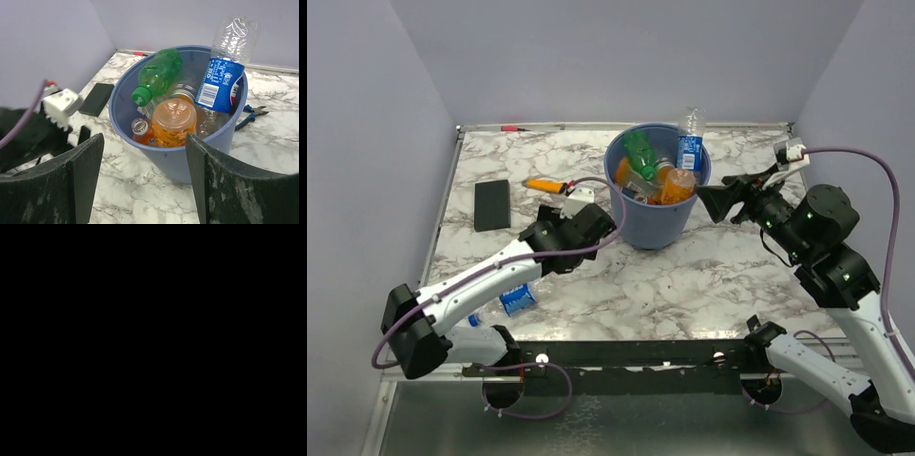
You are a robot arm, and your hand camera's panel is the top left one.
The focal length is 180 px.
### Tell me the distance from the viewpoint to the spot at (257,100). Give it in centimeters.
57.0

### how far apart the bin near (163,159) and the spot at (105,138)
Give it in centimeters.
40.3

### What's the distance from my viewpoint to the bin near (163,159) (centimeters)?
30.3

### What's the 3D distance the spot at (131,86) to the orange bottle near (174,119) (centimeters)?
18.6

